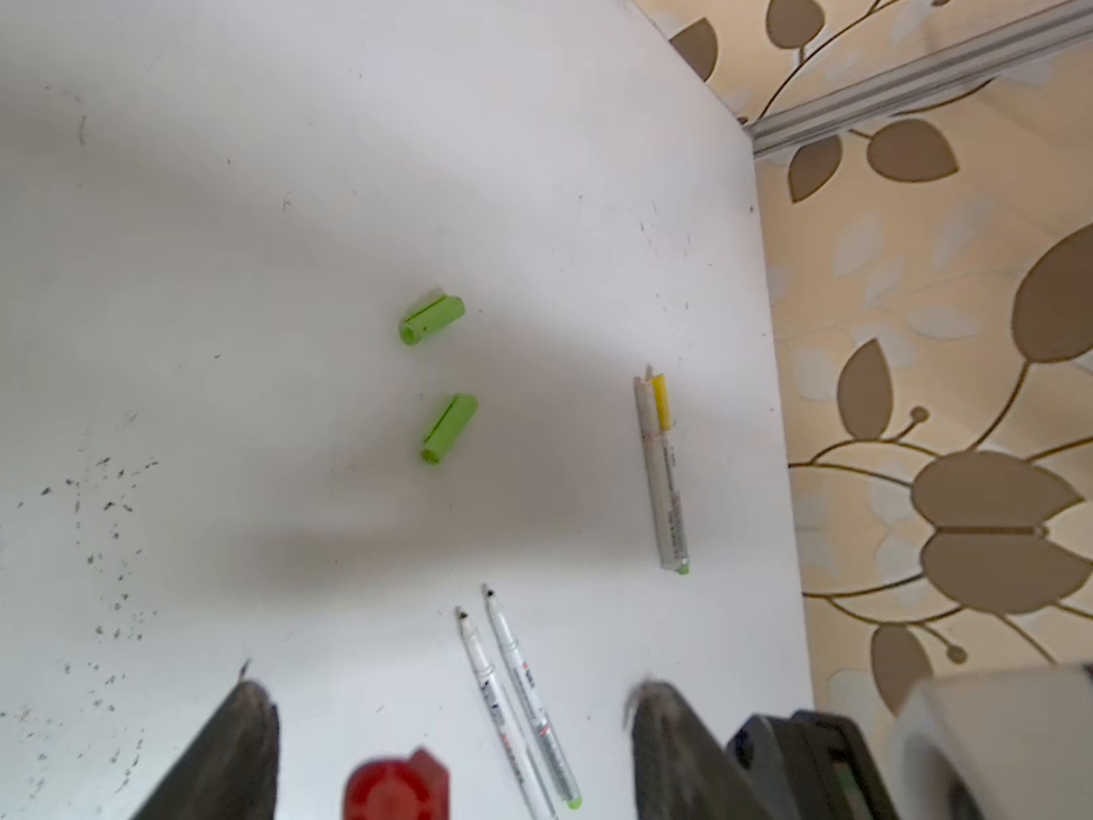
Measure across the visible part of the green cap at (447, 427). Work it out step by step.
True size ≈ 4.0 cm
Edge pixels: (426, 461), (469, 395)
Size in the image = √((469 − 426)² + (461 − 395)²) = 79 px
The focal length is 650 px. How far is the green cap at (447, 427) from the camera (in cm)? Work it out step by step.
Distance = focal length × true size / size in the image = 650 × 4.0 / 79 = 32.9 cm
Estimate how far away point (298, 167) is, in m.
0.286
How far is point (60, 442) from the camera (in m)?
0.202
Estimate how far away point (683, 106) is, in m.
0.649
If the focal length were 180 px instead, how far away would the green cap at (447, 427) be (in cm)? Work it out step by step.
Distance = focal length × true size / size in the image = 180 × 4.0 / 79 = 9.1 cm
